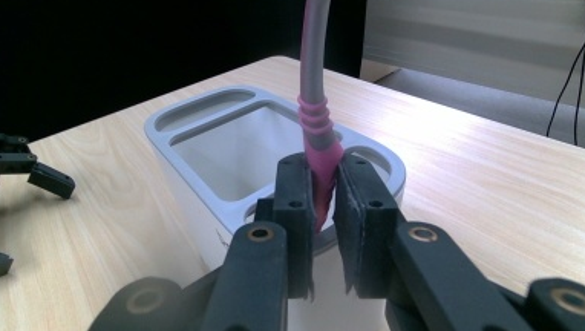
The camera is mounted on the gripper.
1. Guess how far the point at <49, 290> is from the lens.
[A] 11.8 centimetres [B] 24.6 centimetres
[B]
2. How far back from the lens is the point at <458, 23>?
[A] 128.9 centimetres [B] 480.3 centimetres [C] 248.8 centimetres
[A]
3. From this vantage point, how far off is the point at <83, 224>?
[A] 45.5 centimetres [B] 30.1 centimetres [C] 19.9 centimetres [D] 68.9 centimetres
[B]
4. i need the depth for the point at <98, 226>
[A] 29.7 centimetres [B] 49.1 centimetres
[A]
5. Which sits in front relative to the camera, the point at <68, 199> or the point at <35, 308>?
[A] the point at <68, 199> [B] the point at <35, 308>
[B]
